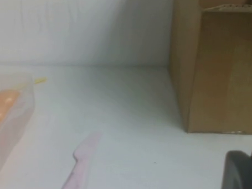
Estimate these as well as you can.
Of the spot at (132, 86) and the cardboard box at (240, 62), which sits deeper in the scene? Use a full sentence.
Ranking the spot at (132, 86) and the cardboard box at (240, 62) by depth, the farther comes out as the spot at (132, 86).
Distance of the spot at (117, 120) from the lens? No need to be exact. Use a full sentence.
The z-distance from the camera to the spot at (117, 120) is 54 cm.
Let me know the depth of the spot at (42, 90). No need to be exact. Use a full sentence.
In camera coordinates, the spot at (42, 90) has a depth of 65 cm.
